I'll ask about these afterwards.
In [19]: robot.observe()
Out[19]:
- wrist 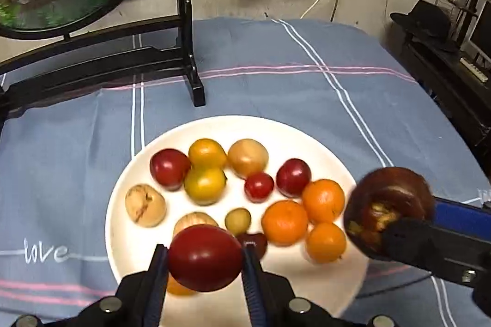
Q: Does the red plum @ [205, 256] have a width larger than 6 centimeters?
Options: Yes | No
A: No
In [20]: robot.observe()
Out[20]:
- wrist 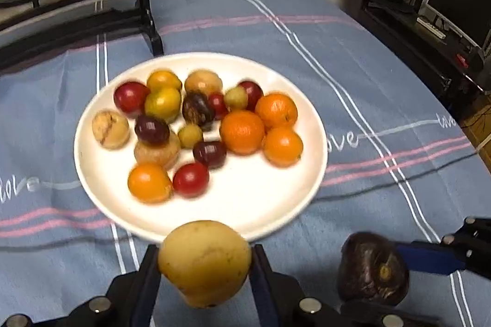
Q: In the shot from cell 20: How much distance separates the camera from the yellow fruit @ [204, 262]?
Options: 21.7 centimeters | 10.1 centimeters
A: 10.1 centimeters
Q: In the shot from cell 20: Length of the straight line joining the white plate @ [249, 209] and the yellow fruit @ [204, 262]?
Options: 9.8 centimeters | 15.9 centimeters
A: 15.9 centimeters
